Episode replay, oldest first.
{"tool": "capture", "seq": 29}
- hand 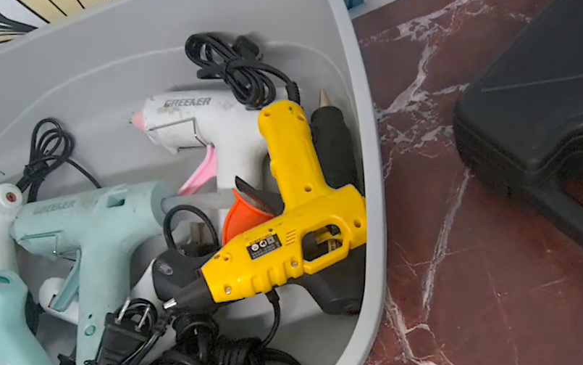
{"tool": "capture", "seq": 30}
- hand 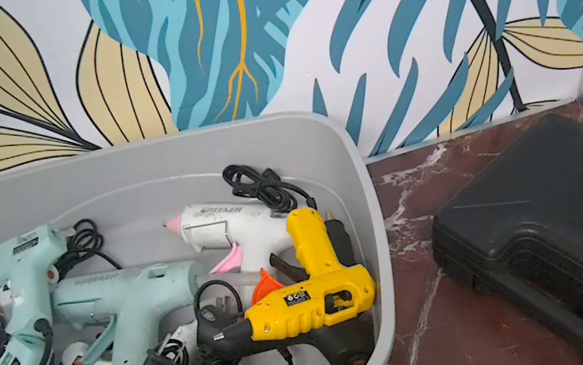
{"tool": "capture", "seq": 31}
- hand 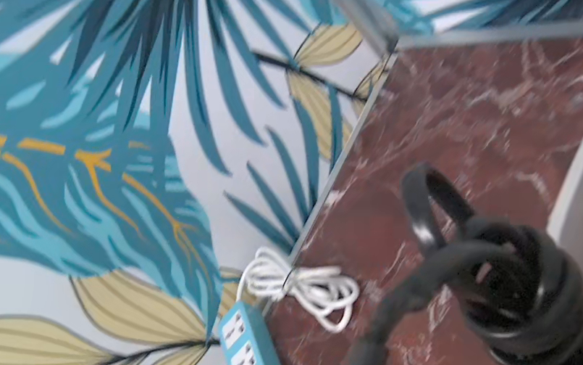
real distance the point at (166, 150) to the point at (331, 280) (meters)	0.23
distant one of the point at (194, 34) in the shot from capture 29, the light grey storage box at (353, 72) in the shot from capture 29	point at (194, 34) in the shot from capture 29
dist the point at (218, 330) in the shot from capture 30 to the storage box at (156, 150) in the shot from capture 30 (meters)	0.23
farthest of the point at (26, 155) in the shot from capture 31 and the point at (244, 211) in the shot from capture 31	point at (244, 211) in the shot from capture 31
